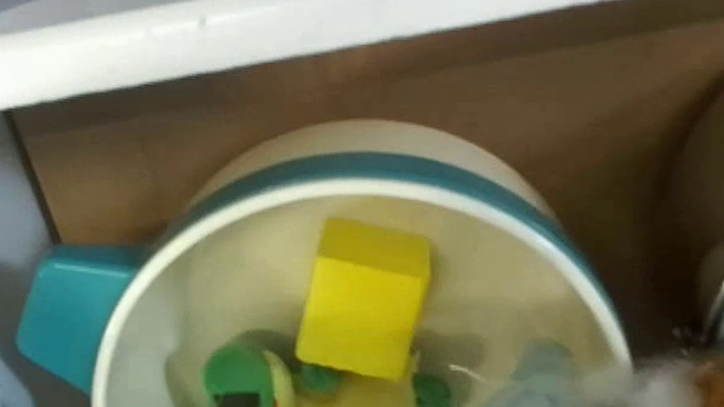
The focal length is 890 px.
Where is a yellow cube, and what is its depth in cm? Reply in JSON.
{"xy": [375, 261], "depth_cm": 21.6}
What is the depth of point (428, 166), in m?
0.19
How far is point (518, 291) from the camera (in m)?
0.22
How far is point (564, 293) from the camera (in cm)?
20.5
